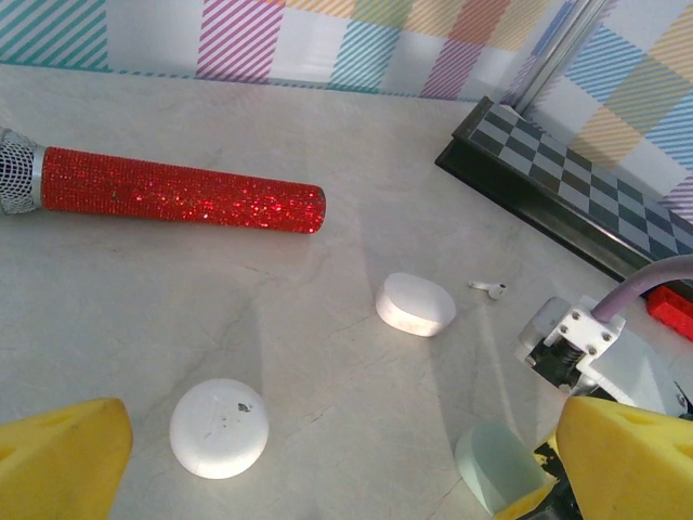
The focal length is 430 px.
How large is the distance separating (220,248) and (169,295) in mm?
55

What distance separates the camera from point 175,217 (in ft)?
0.961

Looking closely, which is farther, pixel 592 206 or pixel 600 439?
pixel 592 206

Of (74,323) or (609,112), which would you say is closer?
(74,323)

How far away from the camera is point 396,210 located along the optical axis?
1.381 feet

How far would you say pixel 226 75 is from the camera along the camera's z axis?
487mm

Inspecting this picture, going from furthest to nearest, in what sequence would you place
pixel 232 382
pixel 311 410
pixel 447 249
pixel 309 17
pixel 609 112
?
pixel 609 112 > pixel 309 17 > pixel 447 249 > pixel 311 410 > pixel 232 382

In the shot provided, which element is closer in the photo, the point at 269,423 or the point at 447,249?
the point at 269,423

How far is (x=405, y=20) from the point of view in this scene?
0.549 m

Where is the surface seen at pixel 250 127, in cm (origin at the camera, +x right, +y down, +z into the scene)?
(-9.0, -13.5, 42.6)

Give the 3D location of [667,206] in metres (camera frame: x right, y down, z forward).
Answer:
(0.506, -0.085, 0.650)

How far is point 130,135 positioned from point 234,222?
134 millimetres

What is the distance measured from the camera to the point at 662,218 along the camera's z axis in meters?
0.550

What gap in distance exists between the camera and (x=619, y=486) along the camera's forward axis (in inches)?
2.80

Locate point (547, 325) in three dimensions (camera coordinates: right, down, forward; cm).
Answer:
(9.8, 3.0, 19.9)

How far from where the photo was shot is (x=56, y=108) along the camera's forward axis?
0.346 metres

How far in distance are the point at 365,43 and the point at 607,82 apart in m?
0.432

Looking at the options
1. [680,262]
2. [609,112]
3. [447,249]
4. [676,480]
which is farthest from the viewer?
[609,112]

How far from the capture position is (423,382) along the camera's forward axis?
0.973 ft

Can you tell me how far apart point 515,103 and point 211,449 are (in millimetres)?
811

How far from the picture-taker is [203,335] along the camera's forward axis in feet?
0.856

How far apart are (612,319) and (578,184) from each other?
0.393 metres

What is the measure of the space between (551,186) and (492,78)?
0.331 m
